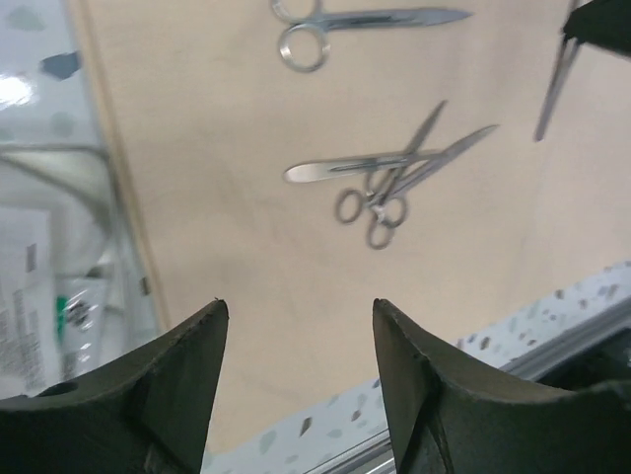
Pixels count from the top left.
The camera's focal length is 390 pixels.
**Question:** Robot, how far are your fingertips from the white printed packet at (30, 348)?
**Answer:** 0.153 metres.

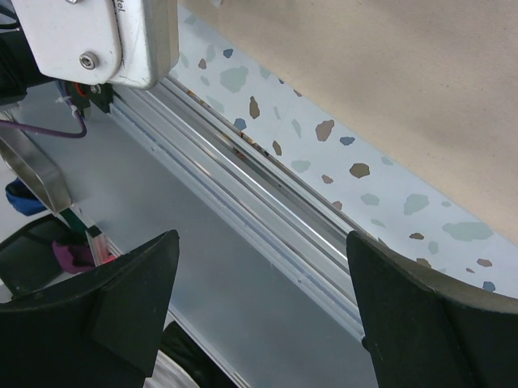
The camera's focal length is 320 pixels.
**Question:** Robot, how far are your fingertips from the plain beige cloth at (418, 74)?
**Answer:** 0.125 metres.

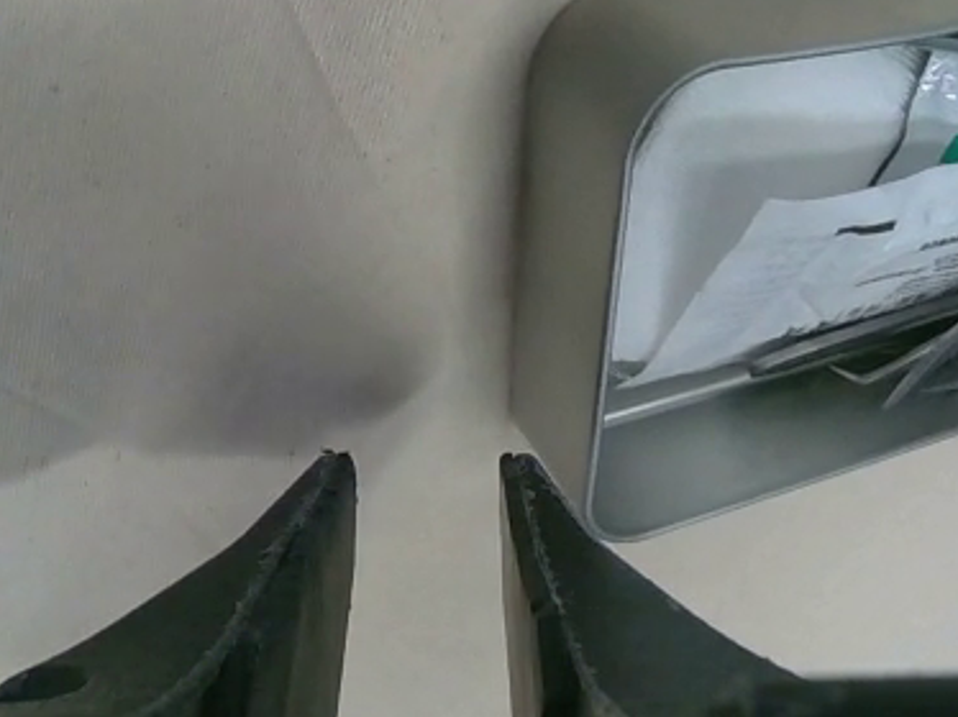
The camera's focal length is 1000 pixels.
**Question:** Robot, how far are your fingertips from the white printed packet at (818, 265)?
**Answer:** 0.073 metres.

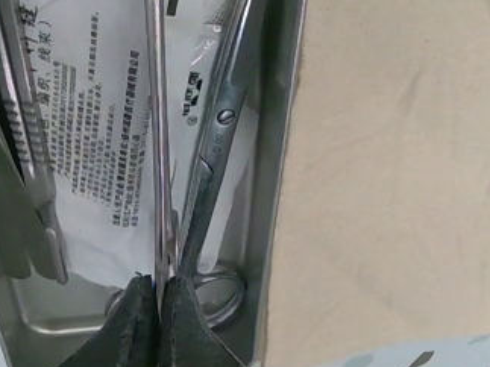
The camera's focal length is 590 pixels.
**Question:** Robot, how far are your fingertips from the plain beige cloth at (480, 181)?
**Answer:** 0.131 metres.

